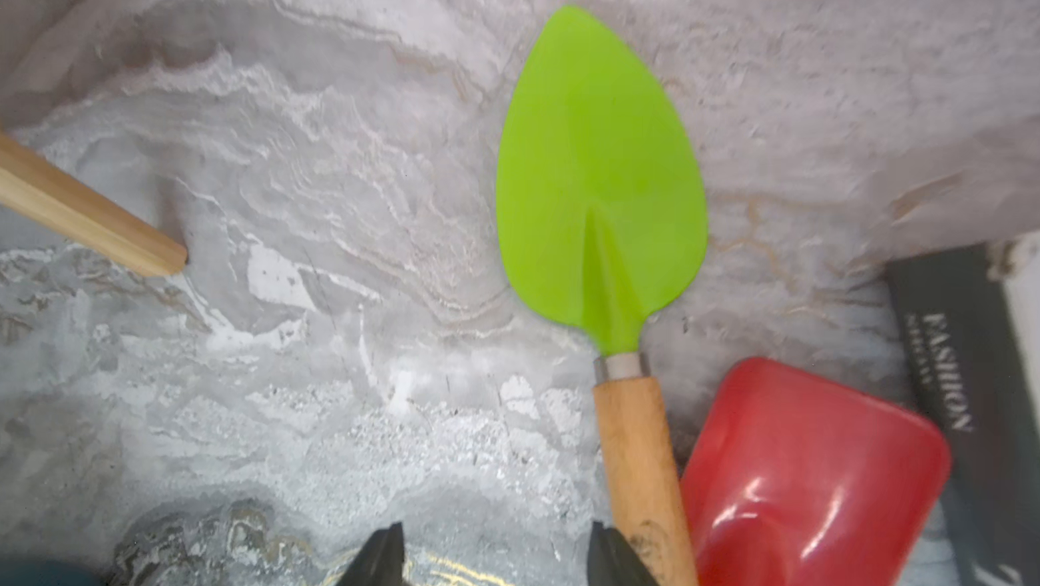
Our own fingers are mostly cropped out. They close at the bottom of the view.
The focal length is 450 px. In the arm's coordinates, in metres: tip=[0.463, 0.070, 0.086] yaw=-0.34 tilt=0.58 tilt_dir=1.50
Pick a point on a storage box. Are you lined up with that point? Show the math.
Storage box: at (1029, 317)
Where the gripper would land: (534, 464)
Error right in the image ≈ 0.123 m
Error up in the image ≈ 0.049 m
Image right, in the arm's axes = (cos(yaw), sin(yaw)) = (cos(-0.34), sin(-0.34)) = (0.943, -0.333)
Image up, in the arm's axes = (-sin(yaw), cos(yaw)) = (0.333, 0.943)
Move = error right * image right + error up * image up = 0.123 * (0.943, -0.333) + 0.049 * (0.333, 0.943) = (0.132, 0.005) m
Target = tip + move = (0.463, 0.070) + (0.132, 0.005) = (0.595, 0.075) m
Length of the move = sqrt(0.132^2 + 0.005^2) = 0.132 m
Lined up (within 0.02 m)? 0.132 >= 0.02, so no
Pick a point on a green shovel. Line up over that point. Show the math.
Green shovel: at (602, 207)
Where the gripper would land: (534, 464)
Error right in the image ≈ 0.025 m
Error up in the image ≈ 0.086 m
Image right, in the arm's axes = (cos(yaw), sin(yaw)) = (cos(-0.34), sin(-0.34)) = (0.943, -0.333)
Image up, in the arm's axes = (-sin(yaw), cos(yaw)) = (0.333, 0.943)
Move = error right * image right + error up * image up = 0.025 * (0.943, -0.333) + 0.086 * (0.333, 0.943) = (0.052, 0.073) m
Target = tip + move = (0.463, 0.070) + (0.052, 0.073) = (0.515, 0.143) m
Length of the move = sqrt(0.052^2 + 0.073^2) = 0.090 m
Already lined up (within 0.02 m)? 0.090 >= 0.02, so no
